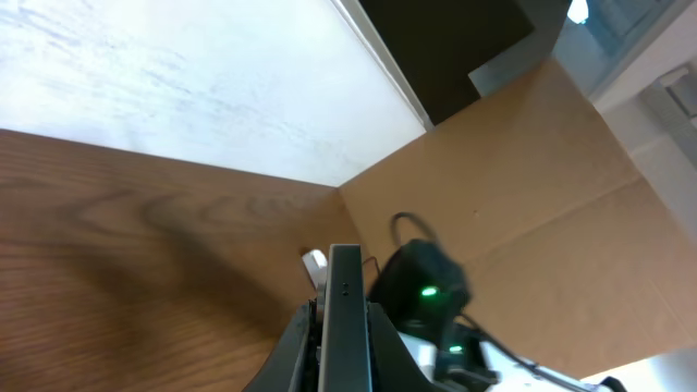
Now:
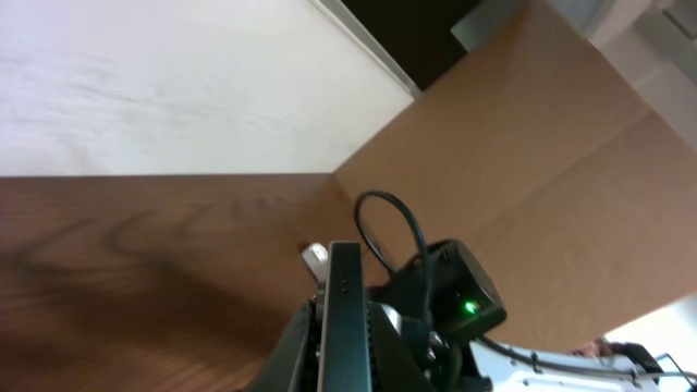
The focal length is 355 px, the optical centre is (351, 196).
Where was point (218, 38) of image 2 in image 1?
[273, 51]
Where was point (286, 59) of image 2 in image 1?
[324, 77]
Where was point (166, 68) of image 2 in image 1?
[224, 69]
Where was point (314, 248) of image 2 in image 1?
[314, 254]
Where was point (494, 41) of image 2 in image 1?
[507, 91]
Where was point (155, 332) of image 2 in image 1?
[170, 301]
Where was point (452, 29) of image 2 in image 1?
[470, 74]
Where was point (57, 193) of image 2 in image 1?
[105, 162]
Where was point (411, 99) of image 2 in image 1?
[423, 130]
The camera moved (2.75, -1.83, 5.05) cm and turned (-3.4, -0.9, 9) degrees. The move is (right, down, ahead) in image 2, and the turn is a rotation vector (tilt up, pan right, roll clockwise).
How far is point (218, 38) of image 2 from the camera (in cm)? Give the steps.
Match in image 1: (273, 51)
Lens distortion: small
Without the rotation = (273, 51) rotated by (3.4, 0.9, -9) degrees = (253, 41)
Disparity in x = 253 − 218 = 35 px
Pixels from centre = 253 − 351 = -98 px
Depth = (focal length × move right − pixels from centre × move ahead) ÷ disparity = (355 × 2.75 − (-98) × 5.05) ÷ 35 = (976.25 − (-494.9)) ÷ 35 = 1471.15 ÷ 35 = 42.0 cm
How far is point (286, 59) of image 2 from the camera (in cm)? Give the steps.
Match in image 1: (324, 77)
Lens distortion: small
Without the rotation = (324, 77) rotated by (3.4, 0.9, -9) degrees = (309, 59)
Disparity in x = 309 − 286 = 23 px
Pixels from centre = 309 − 351 = -42 px
Depth = (focal length × move right − pixels from centre × move ahead) ÷ disparity = (355 × 2.75 − (-42) × 5.05) ÷ 23 = (976.25 − (-212.1)) ÷ 23 = 1188.35 ÷ 23 = 51.7 cm
